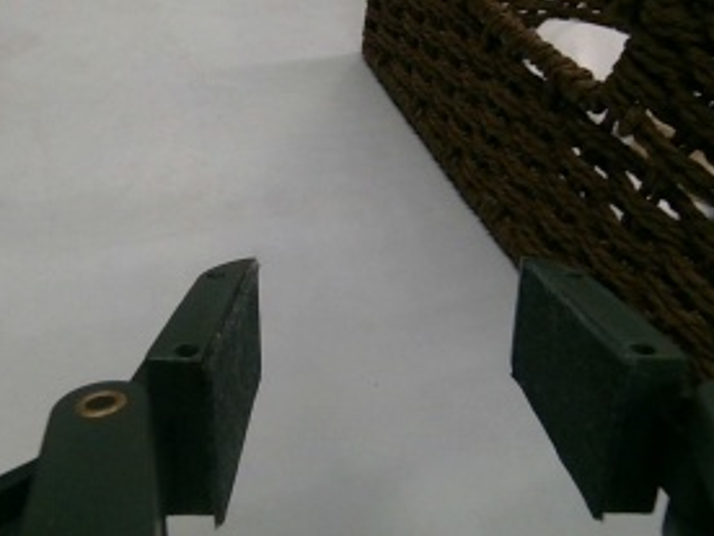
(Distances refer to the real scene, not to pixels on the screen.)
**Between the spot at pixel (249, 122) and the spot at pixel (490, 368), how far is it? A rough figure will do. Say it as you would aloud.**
Sixteen centimetres

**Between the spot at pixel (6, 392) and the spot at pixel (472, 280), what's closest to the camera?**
The spot at pixel (6, 392)

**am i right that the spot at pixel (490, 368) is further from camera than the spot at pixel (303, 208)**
No

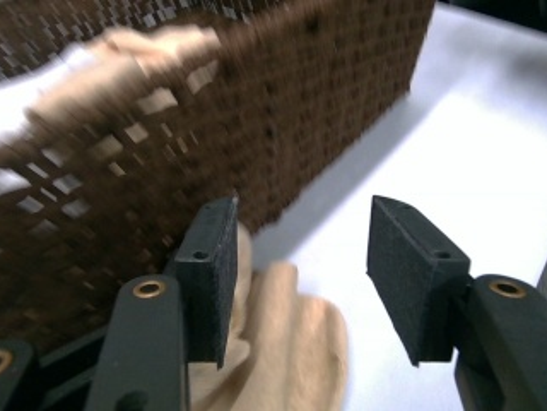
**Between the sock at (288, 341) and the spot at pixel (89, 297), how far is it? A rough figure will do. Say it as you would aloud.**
Nine centimetres

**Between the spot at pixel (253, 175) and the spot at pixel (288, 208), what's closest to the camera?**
The spot at pixel (253, 175)

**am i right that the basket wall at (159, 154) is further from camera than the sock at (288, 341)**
No

